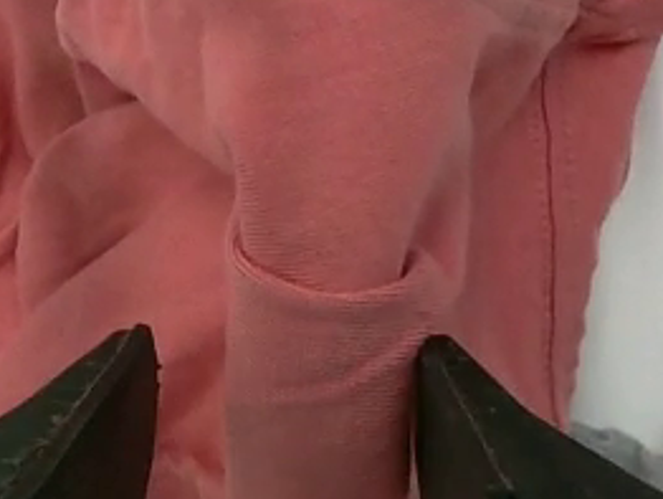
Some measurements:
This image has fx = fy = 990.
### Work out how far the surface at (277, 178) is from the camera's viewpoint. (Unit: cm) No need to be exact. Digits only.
13

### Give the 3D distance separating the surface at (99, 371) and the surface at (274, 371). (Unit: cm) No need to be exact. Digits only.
2

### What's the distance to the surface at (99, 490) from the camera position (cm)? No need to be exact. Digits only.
12

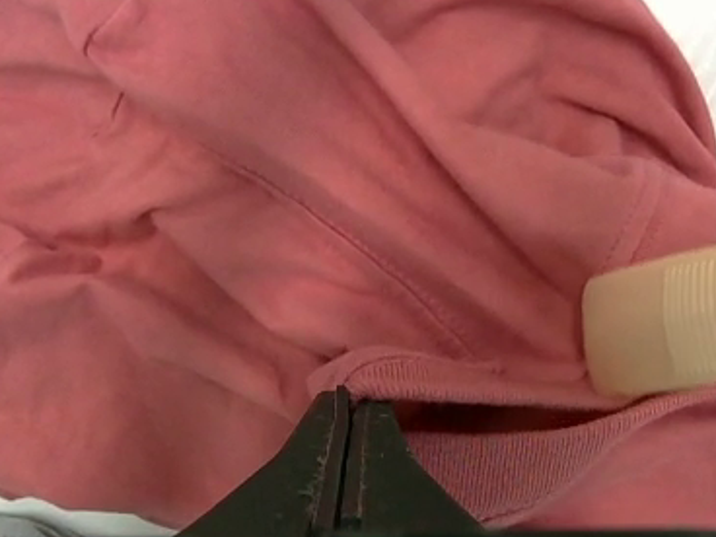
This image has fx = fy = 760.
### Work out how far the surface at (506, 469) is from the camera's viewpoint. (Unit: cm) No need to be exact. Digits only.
17

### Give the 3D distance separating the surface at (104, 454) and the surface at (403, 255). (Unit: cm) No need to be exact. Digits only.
11

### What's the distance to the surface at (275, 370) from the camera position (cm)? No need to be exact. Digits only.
21

